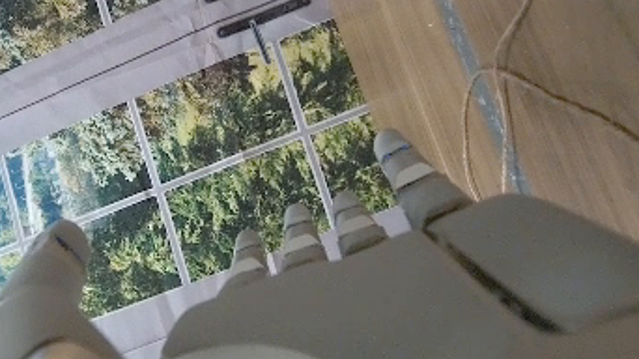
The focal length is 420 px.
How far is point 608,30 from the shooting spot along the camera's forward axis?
0.180 meters

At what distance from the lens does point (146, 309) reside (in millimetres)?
499

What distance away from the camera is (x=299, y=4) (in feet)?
1.749

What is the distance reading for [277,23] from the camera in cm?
52.9

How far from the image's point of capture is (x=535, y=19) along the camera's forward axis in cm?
21.2

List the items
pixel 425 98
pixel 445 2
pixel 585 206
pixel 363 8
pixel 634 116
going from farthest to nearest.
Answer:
pixel 363 8
pixel 425 98
pixel 445 2
pixel 585 206
pixel 634 116

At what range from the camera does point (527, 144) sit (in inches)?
10.05

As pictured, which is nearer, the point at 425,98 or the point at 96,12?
the point at 425,98

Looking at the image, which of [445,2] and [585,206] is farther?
[445,2]

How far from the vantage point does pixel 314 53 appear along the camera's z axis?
534 millimetres

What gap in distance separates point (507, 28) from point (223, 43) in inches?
14.52

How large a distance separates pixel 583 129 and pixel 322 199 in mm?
343

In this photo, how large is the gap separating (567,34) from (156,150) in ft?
1.435

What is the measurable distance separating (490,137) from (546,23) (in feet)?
0.297

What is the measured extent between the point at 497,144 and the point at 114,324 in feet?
1.509

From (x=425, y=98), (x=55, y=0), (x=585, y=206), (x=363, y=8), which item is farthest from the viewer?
(x=55, y=0)

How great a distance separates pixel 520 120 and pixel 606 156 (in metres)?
0.053

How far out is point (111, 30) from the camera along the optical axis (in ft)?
1.650

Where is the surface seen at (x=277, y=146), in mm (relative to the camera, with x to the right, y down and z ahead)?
(-56, -38, 526)

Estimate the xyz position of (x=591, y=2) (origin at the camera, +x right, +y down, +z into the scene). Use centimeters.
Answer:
(9.8, -6.2, 18.1)

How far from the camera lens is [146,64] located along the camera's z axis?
506 millimetres

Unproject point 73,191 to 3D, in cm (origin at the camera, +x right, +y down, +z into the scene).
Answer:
(-32.3, 1.6, 49.4)

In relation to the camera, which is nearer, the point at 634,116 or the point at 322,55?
the point at 634,116
